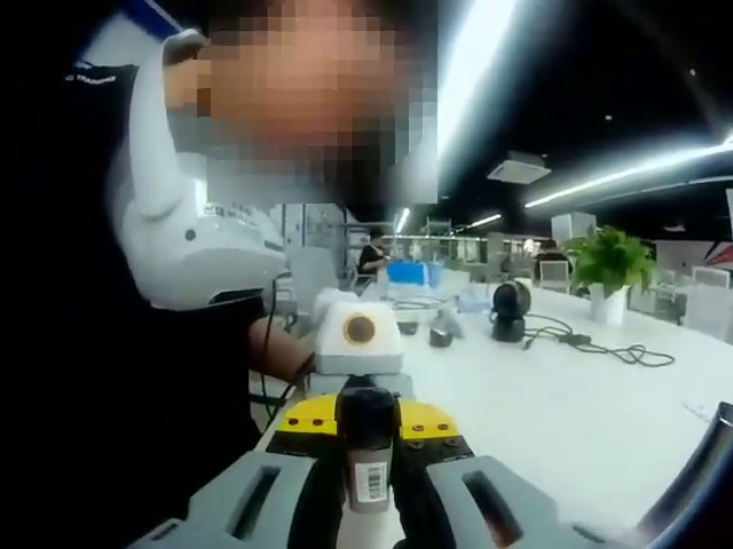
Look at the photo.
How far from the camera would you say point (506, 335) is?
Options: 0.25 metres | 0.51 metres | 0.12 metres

0.51 metres

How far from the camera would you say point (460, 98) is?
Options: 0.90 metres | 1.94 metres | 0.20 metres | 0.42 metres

1.94 metres

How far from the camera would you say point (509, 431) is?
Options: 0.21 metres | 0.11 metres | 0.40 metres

0.21 metres

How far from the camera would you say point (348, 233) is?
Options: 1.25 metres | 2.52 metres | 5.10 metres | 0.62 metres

5.10 metres

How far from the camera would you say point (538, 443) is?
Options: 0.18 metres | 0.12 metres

0.18 metres

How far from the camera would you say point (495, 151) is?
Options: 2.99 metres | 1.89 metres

2.99 metres

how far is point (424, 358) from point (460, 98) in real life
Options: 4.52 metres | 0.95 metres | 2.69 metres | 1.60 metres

2.69 metres

